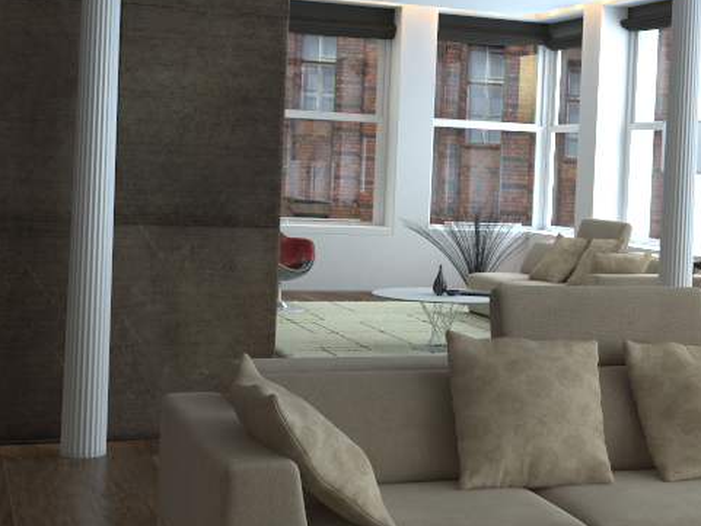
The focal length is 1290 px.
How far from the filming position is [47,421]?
6.06 m

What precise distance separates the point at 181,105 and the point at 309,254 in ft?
18.7

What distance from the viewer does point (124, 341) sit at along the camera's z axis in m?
6.12

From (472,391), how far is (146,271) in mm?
2629

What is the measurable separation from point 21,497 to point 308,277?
8.33 metres

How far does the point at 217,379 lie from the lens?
626cm

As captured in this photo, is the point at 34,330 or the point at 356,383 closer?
the point at 356,383

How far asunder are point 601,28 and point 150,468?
26.8 feet

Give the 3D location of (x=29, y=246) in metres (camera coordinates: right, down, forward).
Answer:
(-1.42, -0.08, 5.97)

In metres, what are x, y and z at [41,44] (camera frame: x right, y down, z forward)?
(-1.37, -0.98, 5.91)

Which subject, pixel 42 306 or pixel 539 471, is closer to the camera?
pixel 539 471

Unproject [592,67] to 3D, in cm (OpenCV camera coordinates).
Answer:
(239, -194, 1258)

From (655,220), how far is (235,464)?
9.44m

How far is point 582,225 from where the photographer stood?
11142 mm

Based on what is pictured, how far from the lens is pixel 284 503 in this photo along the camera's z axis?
10.5 ft

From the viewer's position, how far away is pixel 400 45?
1348 centimetres

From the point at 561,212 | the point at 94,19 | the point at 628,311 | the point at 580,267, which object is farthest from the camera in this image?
the point at 561,212

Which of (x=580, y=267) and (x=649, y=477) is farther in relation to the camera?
(x=580, y=267)

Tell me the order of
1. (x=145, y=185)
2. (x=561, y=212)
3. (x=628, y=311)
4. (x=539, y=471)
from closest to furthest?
(x=539, y=471)
(x=628, y=311)
(x=145, y=185)
(x=561, y=212)

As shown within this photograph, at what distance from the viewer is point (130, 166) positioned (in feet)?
19.9

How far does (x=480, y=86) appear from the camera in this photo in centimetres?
1412

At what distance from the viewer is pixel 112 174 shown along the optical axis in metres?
5.78

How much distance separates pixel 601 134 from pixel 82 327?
7803 millimetres
